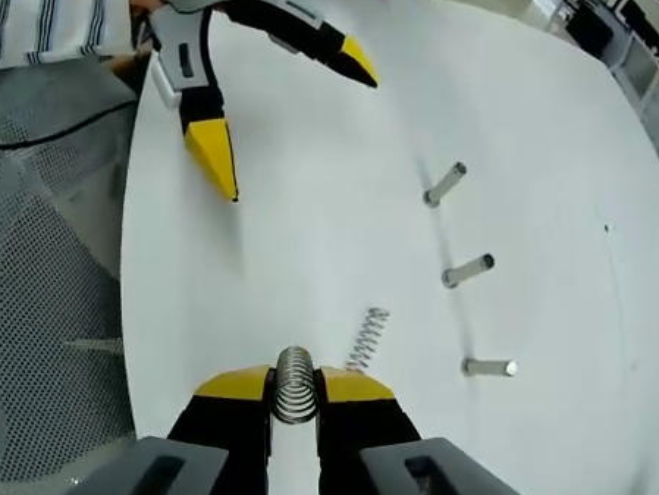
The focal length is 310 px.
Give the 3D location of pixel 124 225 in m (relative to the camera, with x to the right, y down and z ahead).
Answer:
(-0.176, -0.018, 0.226)

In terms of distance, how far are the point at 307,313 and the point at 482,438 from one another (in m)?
0.20

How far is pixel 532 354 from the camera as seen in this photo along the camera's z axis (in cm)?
24.6

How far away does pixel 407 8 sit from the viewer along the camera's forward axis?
15.31 inches

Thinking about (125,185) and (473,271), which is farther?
(125,185)

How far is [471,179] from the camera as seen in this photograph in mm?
290

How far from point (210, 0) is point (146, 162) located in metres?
0.17

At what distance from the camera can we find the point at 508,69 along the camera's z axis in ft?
1.24

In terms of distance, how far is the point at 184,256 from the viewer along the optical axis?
22.7 cm

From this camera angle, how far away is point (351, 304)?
236 mm

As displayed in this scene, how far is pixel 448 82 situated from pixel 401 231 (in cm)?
22.5

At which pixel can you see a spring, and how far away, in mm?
(294,384), 109 mm

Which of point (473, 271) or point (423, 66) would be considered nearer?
point (473, 271)

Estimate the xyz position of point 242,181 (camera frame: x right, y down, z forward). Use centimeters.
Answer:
(-7.3, -5.6, 25.3)

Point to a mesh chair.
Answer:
[28,318]

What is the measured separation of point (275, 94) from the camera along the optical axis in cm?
28.7

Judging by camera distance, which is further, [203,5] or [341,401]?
[203,5]

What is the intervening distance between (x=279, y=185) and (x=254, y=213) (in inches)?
1.30

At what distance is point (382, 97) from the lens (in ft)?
1.00
